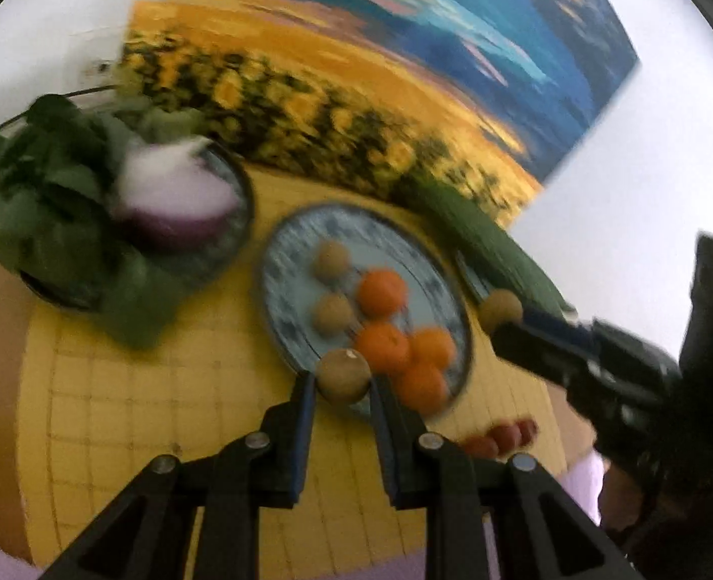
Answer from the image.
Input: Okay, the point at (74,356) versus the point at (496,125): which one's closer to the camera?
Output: the point at (74,356)
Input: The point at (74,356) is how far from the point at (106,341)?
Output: 2.2cm
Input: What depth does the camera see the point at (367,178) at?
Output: 30.1cm
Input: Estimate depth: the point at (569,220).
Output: 37.8cm
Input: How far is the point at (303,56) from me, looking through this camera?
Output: 19.0cm
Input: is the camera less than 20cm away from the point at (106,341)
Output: yes
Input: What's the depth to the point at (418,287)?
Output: 26.1cm
